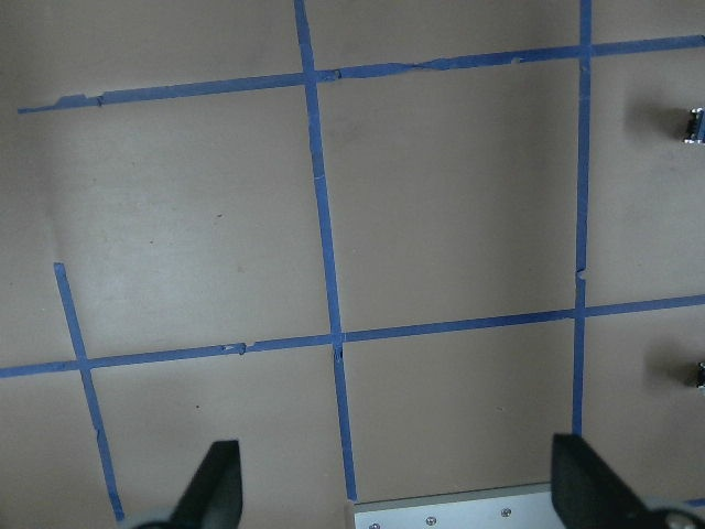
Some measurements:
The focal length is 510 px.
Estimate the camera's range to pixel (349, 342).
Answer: 0.502m.
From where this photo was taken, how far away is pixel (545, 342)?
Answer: 0.510m.
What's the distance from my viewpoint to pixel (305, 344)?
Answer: 0.501m.
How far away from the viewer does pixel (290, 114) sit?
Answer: 0.446m.
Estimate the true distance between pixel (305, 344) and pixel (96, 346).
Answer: 0.201m.
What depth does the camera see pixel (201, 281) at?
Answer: 0.481m.
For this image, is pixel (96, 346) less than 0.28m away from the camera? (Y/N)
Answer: N.
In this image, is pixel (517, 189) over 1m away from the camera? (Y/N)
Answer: N.
